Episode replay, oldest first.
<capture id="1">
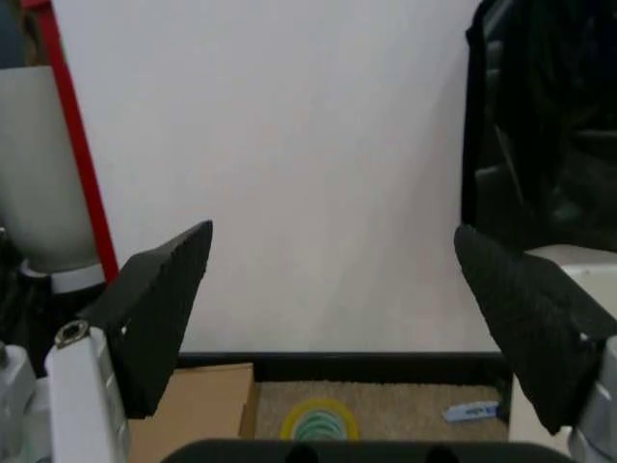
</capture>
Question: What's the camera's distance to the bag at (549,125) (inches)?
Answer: 16.9

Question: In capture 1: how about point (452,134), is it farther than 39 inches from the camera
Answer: no

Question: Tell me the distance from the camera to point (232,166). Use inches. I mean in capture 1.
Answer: 20.4

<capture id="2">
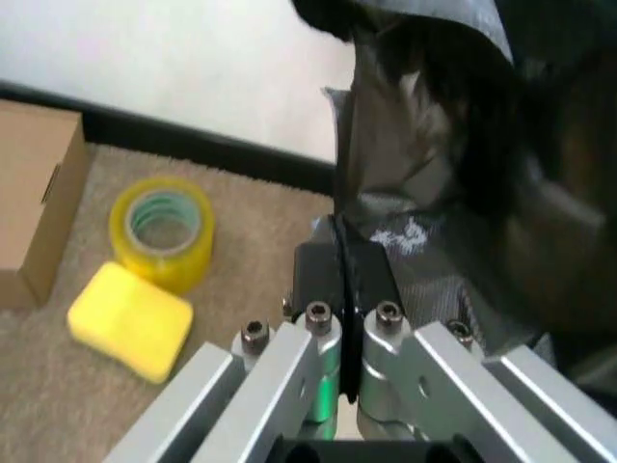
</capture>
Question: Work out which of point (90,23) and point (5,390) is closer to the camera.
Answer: point (5,390)

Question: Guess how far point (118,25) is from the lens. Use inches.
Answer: 15.1

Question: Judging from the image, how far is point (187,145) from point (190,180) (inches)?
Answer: 1.6

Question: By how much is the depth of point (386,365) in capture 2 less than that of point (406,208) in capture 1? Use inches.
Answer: 16.6

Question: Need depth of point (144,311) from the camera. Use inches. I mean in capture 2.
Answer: 13.4

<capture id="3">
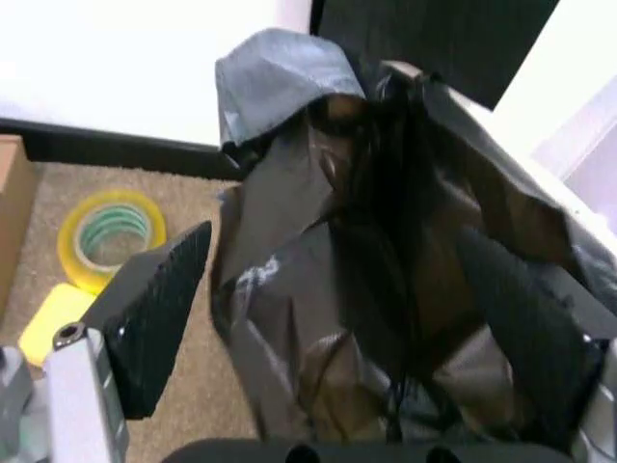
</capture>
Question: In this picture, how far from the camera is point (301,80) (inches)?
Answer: 8.1

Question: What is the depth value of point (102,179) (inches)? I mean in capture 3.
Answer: 18.8

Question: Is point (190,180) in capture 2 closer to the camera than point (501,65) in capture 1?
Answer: no

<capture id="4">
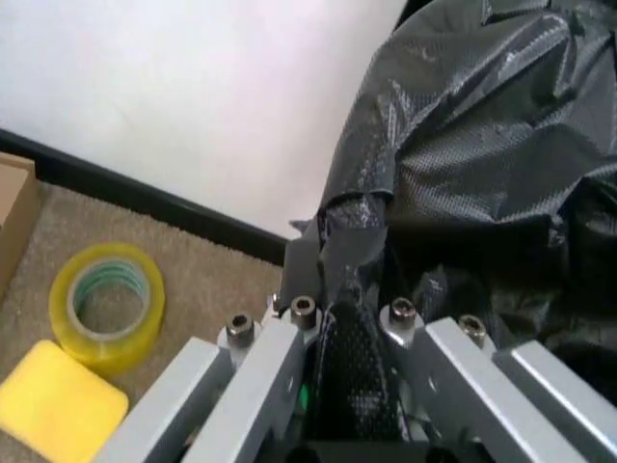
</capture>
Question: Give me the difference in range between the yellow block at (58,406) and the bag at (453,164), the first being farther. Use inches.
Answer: 7.7

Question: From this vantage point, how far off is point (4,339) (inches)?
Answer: 13.7

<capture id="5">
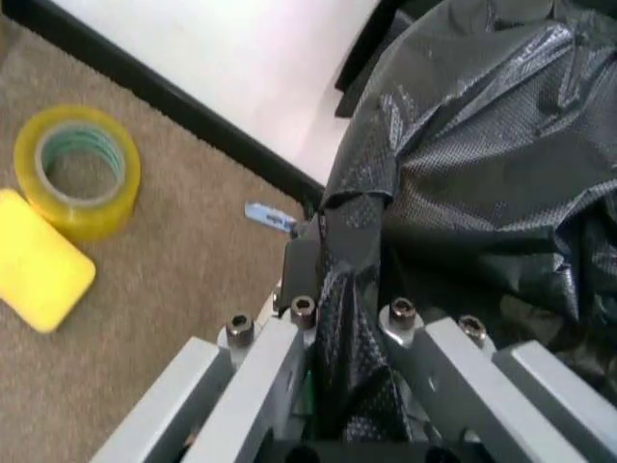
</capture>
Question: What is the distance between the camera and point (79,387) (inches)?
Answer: 13.2

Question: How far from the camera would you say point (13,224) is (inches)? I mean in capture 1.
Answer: 31.3

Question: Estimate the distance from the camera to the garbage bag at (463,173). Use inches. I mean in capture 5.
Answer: 5.2

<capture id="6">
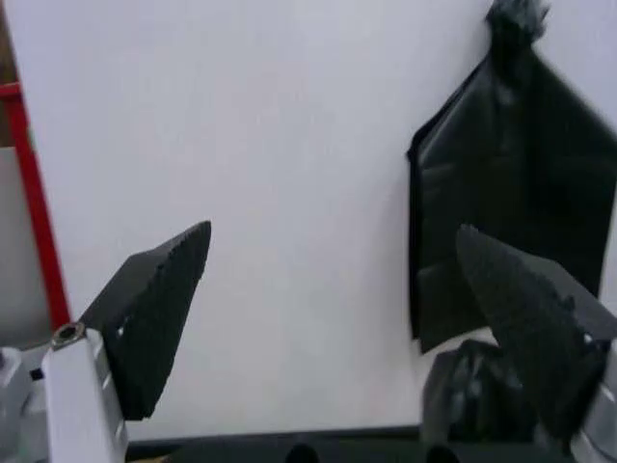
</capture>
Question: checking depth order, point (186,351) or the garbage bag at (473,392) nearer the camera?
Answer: garbage bag at (473,392)

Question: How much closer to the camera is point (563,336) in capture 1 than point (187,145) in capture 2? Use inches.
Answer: 16.1

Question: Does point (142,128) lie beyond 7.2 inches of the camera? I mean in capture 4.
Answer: yes

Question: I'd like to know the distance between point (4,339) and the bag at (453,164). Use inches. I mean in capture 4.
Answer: 18.7

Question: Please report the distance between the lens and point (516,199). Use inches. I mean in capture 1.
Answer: 18.0

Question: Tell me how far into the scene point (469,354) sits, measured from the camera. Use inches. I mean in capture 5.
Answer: 2.9

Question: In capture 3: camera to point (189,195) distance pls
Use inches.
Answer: 20.0

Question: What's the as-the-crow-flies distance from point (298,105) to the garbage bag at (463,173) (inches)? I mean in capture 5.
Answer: 13.7

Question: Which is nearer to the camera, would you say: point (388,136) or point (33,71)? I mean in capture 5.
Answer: point (388,136)

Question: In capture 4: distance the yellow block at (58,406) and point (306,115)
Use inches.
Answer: 14.3

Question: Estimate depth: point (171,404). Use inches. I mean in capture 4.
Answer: 2.6

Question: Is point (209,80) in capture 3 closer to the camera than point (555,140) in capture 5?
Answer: no

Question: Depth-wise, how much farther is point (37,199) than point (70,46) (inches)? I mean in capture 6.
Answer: 6.1

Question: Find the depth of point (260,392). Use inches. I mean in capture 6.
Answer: 23.7

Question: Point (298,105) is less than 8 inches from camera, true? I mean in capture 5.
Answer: no

